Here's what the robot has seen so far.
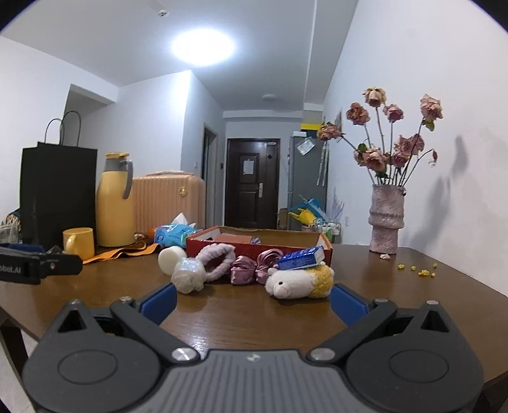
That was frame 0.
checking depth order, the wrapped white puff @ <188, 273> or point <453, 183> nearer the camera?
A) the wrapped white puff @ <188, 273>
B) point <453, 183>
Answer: A)
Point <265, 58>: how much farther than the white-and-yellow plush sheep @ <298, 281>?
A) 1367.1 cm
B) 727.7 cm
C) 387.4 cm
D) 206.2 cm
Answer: D)
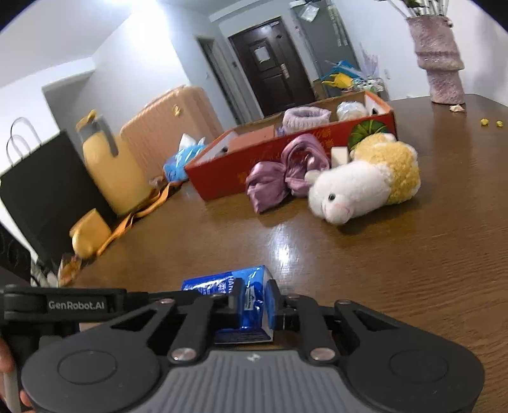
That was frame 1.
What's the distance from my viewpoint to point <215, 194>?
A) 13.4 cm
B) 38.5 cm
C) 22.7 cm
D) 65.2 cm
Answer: B)
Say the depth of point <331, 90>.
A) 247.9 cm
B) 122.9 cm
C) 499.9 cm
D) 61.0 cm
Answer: A)
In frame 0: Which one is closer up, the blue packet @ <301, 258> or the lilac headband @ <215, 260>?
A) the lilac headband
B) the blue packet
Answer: B)
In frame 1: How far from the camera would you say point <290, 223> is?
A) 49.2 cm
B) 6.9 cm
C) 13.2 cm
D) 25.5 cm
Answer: D)
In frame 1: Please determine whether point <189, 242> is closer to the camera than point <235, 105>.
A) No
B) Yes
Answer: B)
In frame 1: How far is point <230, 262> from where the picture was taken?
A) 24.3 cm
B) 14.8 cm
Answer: A)
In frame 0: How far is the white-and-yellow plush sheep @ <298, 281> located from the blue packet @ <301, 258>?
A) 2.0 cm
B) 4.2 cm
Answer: B)
